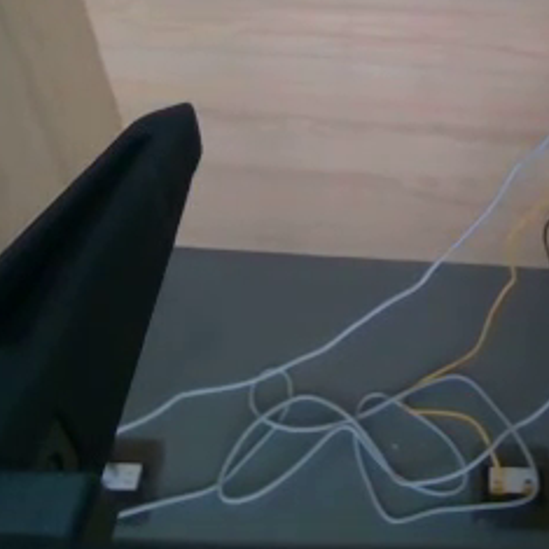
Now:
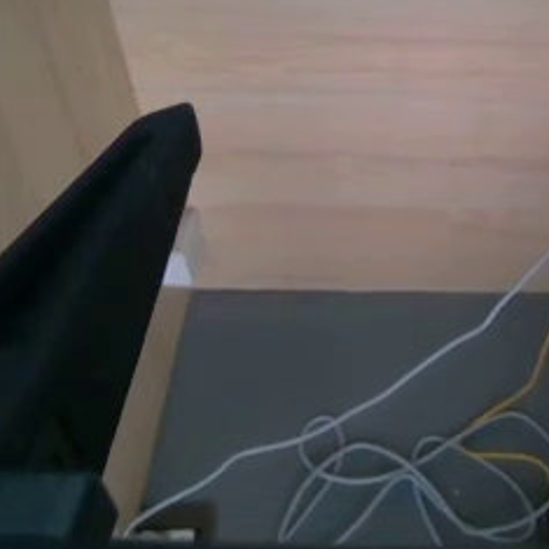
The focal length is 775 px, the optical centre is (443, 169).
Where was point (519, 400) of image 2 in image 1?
[464, 364]
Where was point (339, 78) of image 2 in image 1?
[288, 39]
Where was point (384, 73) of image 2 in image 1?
[329, 35]
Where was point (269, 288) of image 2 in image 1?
[236, 246]
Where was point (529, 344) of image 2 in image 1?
[479, 312]
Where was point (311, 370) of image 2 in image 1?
[267, 323]
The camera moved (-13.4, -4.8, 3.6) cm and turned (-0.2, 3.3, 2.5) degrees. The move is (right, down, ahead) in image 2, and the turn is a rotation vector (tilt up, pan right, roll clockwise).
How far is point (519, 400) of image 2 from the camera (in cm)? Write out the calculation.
Match in image 1: (464, 364)
Lens distortion: small
Corrected for the turn = (464, 364) rotated by (0.2, -3.3, -2.5) degrees = (428, 361)
Parallax in x = 428 - 519 = -91 px
Pixels from centre = 428 - 443 = -15 px
Depth = (focal length × move right - pixels from centre × move ahead) / parallax = (775 × (-13.4) - (-15) × 3.6) / (-91) = (-10385 - (-54)) / (-91) = -10331 / (-91) = 113.5 cm
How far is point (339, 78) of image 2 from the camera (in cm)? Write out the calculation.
Match in image 1: (288, 39)
Lens distortion: small
Corrected for the turn = (288, 39) rotated by (0.2, -3.3, -2.5) degrees = (235, 42)
Parallax in x = 235 - 339 = -104 px
Pixels from centre = 235 - 443 = -208 px
Depth = (focal length × move right - pixels from centre × move ahead) / parallax = (775 × (-13.4) - (-208) × 3.6) / (-104) = (-10385 - (-748.8)) / (-104) = -9636.2 / (-104) = 92.7 cm
